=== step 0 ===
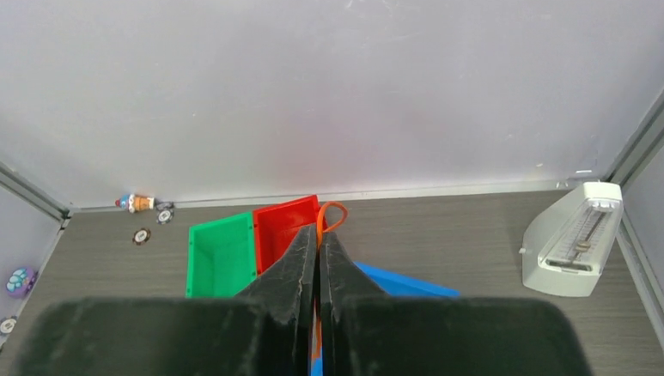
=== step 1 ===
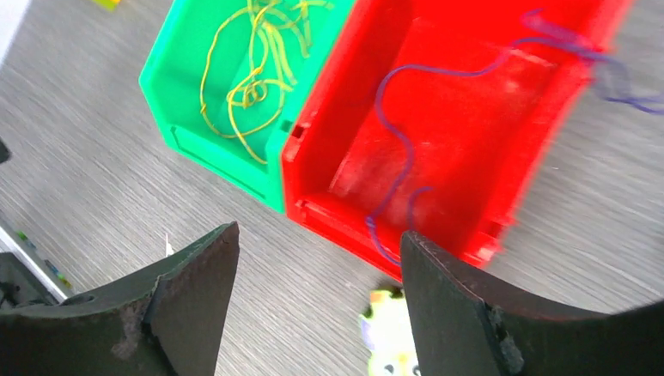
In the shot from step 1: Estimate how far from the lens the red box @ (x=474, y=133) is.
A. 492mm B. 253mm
B. 253mm
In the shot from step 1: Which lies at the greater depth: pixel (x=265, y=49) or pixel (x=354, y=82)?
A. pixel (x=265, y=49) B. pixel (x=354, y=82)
A. pixel (x=265, y=49)
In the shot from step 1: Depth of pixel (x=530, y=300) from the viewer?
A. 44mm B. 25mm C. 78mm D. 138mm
C. 78mm
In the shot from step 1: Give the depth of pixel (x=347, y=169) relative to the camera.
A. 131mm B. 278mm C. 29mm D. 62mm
B. 278mm
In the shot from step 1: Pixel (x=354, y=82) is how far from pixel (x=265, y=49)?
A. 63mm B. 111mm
B. 111mm
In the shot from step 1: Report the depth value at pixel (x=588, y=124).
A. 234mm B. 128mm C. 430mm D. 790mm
A. 234mm
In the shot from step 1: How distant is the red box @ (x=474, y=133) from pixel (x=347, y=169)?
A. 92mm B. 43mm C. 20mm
A. 92mm
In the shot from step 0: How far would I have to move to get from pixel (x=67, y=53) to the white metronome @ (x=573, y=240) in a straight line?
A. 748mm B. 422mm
A. 748mm
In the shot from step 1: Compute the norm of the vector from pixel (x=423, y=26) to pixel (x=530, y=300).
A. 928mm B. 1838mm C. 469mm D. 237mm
D. 237mm
